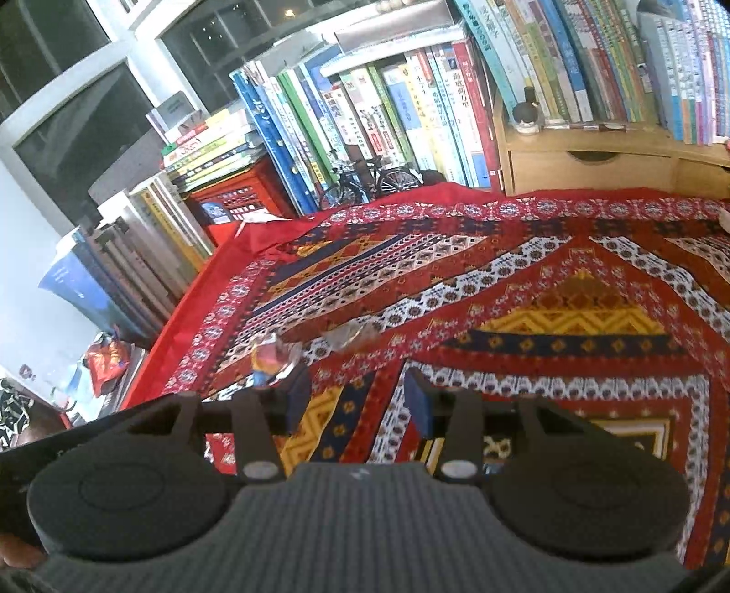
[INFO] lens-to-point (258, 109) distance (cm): 44.1
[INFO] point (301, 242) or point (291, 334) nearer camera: point (291, 334)
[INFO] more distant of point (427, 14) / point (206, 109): point (206, 109)
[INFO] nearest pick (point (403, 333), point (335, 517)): point (335, 517)
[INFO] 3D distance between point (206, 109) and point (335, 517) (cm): 96.1
